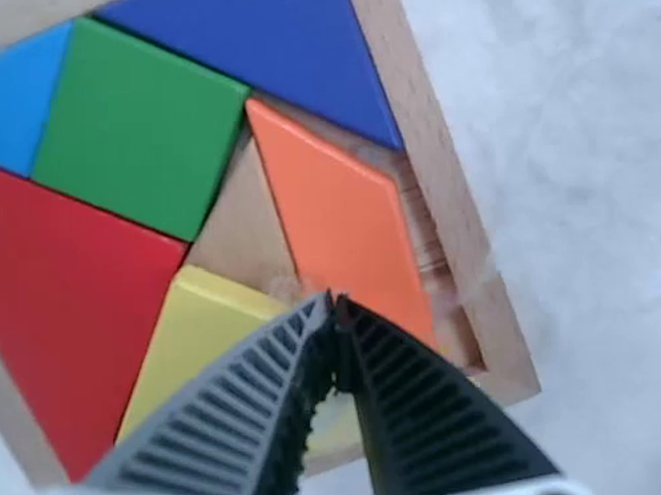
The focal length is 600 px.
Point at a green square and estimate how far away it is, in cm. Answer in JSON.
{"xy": [144, 127], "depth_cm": 12.4}
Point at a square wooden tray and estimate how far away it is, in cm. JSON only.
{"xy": [455, 221], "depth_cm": 13.3}
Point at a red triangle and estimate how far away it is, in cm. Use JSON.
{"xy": [51, 288], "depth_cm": 13.3}
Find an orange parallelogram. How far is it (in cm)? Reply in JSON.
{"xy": [343, 226], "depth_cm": 13.0}
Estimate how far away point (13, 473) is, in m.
0.147
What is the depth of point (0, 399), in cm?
14.2
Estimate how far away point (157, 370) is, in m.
0.132
